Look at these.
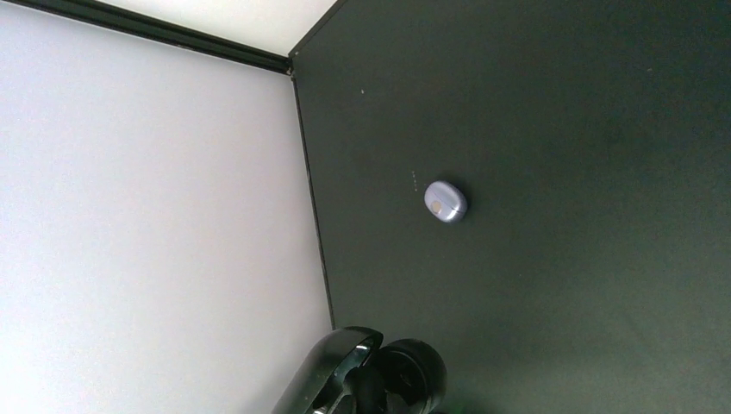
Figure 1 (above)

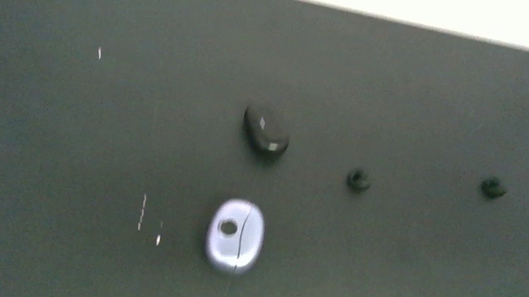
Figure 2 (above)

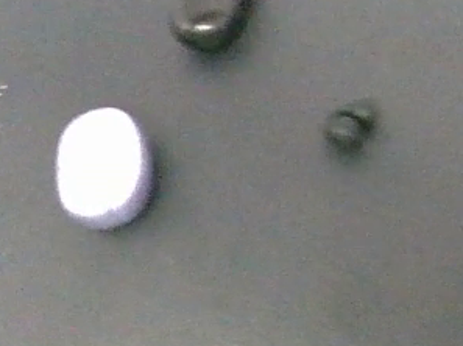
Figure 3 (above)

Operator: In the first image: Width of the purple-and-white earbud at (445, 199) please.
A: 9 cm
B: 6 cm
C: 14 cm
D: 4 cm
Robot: B
